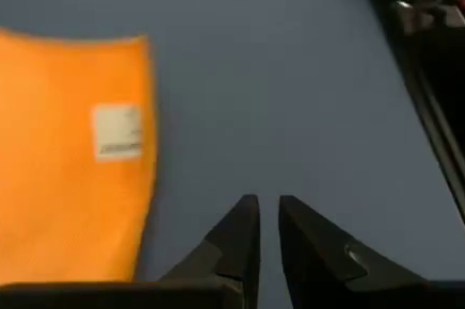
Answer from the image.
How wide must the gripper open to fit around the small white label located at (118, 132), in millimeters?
24 millimeters
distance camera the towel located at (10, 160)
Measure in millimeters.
155 millimeters
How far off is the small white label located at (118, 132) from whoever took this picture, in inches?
6.6 inches
